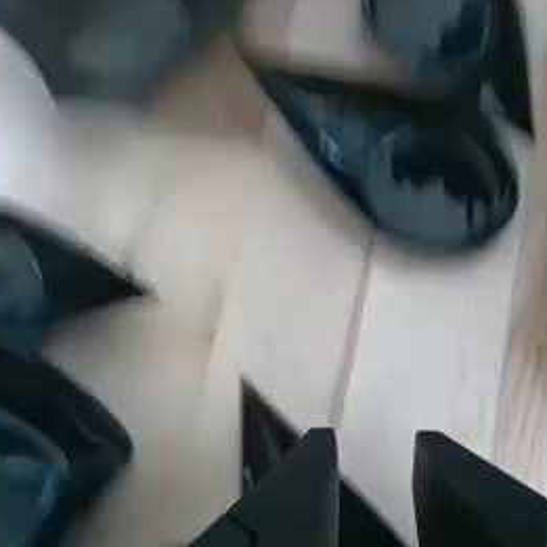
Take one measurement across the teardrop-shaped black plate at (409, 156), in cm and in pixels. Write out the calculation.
Real size ≈ 4.0 cm
Edge pixels: (361, 211), (395, 92)
Size in the image = √((395 - 361)² + (211 - 92)²) = 124 px
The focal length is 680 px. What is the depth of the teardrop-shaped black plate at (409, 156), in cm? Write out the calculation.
Distance from the camera = focal length · real size / size in the image = 680 · 4.0 / 124 = 21.9 cm
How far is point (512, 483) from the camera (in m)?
0.085
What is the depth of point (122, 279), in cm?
20.7
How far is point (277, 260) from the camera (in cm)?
21.3
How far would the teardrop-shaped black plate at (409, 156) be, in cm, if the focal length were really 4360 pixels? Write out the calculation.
Distance from the camera = focal length · real size / size in the image = 4360 · 4.0 / 124 = 140.6 cm
